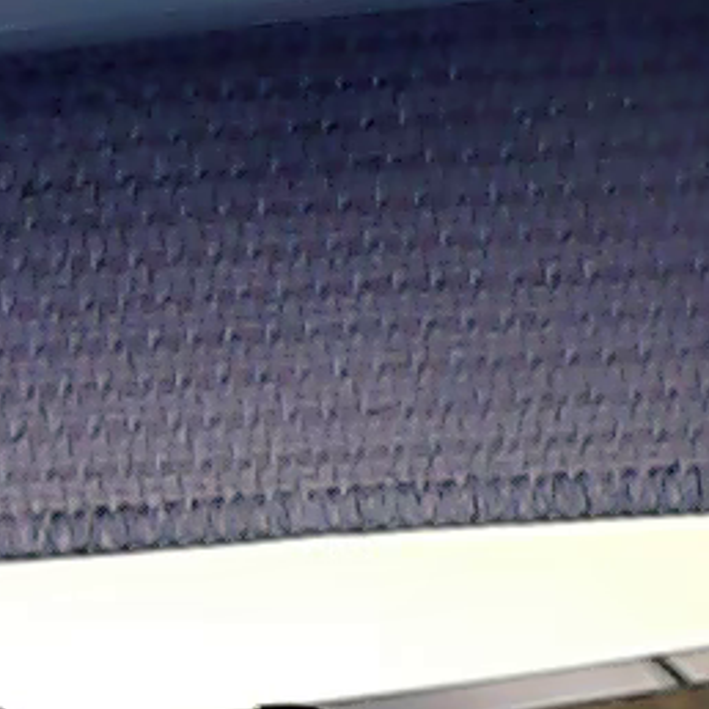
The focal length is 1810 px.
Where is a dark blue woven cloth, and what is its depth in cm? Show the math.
Pixel: (496, 262)
Endpoints: (11, 62), (41, 553)
Apparent size = √((41 − 11)² + (553 − 62)²) = 492 px
Real size ≈ 8.4 cm
Depth = focal length × real size / apparent size = 1810 × 8.4 / 492 = 30.9 cm
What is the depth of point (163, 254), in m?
0.303
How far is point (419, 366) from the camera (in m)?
0.306
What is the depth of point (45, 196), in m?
0.302
